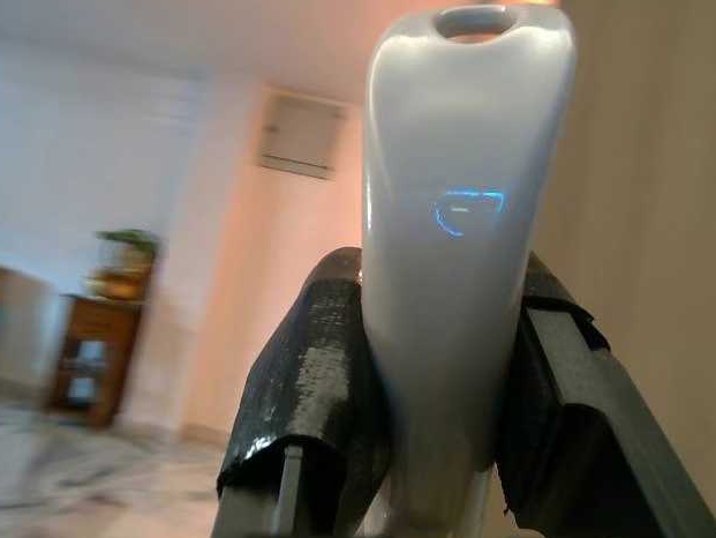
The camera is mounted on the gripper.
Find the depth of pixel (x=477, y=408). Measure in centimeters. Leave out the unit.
6.4
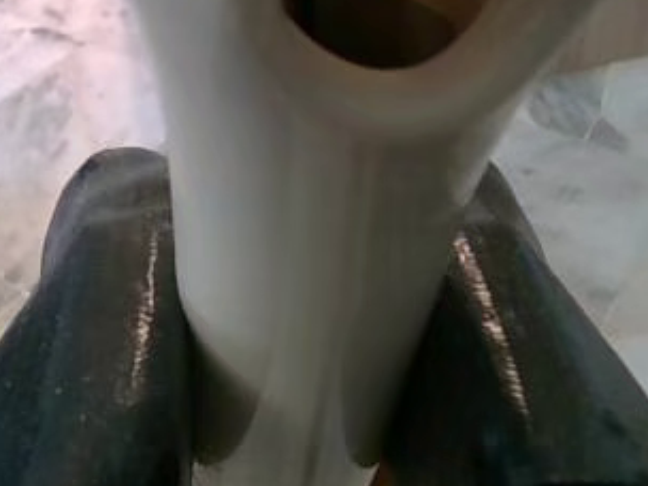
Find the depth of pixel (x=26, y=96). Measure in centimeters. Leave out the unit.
132.5
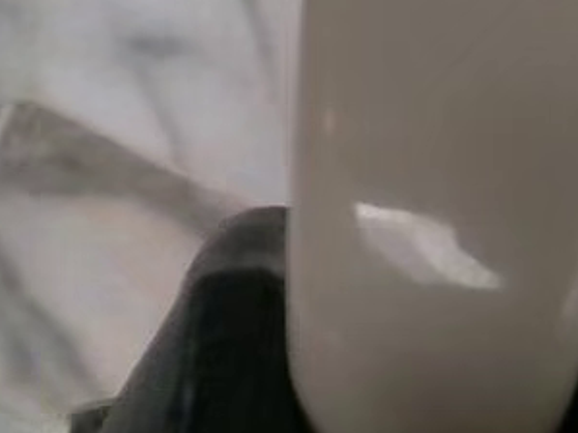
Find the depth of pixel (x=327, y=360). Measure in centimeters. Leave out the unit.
5.8
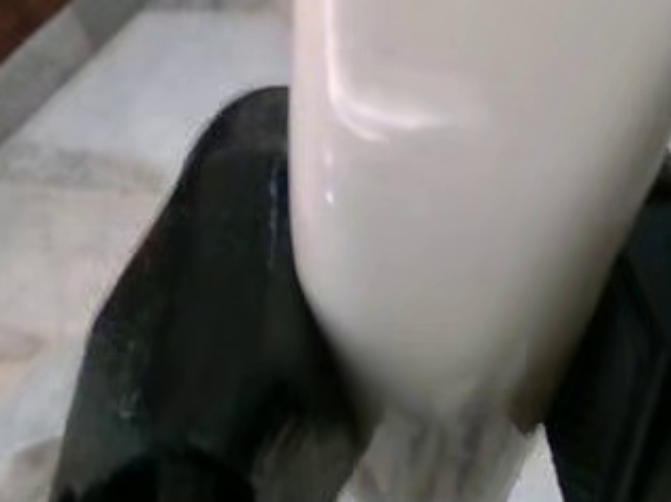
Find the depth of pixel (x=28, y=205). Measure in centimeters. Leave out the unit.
103.4
